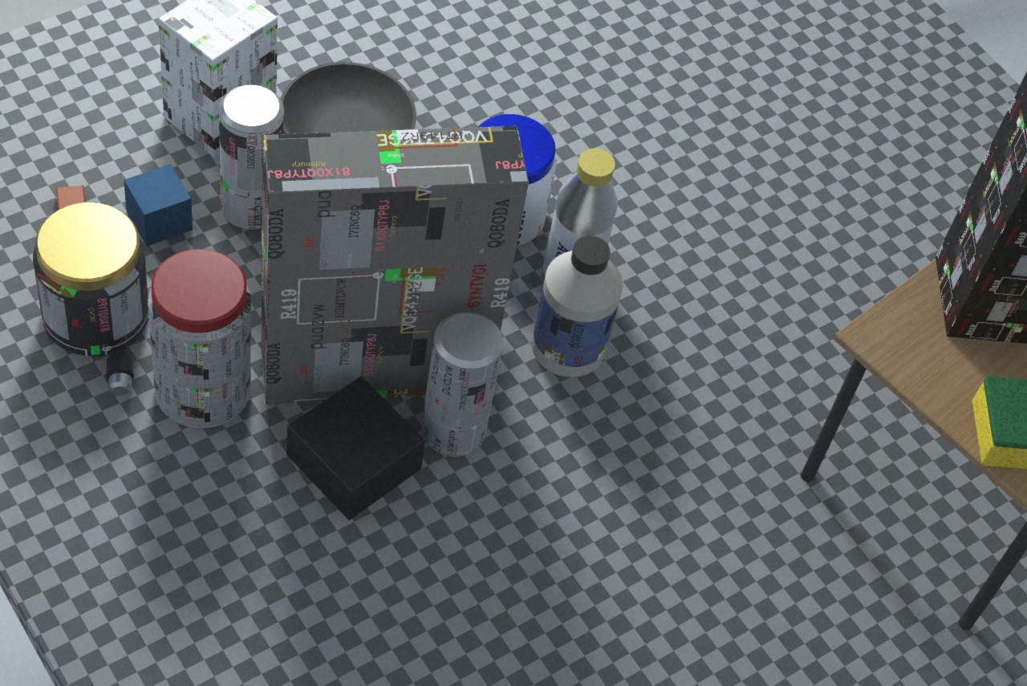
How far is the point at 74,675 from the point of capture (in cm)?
134.5

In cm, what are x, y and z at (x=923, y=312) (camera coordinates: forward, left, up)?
(138.8, -31.1, 2.3)

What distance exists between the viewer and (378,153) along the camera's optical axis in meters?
1.315

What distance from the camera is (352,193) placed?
4.255 ft

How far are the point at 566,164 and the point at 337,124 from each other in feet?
0.703

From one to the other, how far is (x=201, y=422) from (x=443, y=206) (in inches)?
11.56

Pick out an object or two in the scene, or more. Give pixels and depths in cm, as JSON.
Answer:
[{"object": "can", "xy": [245, 150], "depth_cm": 151.5}, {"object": "box", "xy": [381, 251], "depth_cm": 135.6}]

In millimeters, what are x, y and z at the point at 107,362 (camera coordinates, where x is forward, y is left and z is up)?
(1486, 329, -16)

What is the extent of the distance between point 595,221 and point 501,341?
0.539 feet

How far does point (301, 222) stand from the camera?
4.311 ft

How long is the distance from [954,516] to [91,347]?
0.723 metres

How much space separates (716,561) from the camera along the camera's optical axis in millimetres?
1464

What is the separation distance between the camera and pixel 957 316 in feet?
4.443

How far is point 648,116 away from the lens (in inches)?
68.45

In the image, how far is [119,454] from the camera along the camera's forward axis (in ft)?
4.781

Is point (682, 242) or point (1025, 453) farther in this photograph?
point (682, 242)

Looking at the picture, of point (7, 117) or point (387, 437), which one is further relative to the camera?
point (7, 117)

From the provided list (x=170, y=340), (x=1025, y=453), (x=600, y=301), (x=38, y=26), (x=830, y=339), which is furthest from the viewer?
(x=38, y=26)
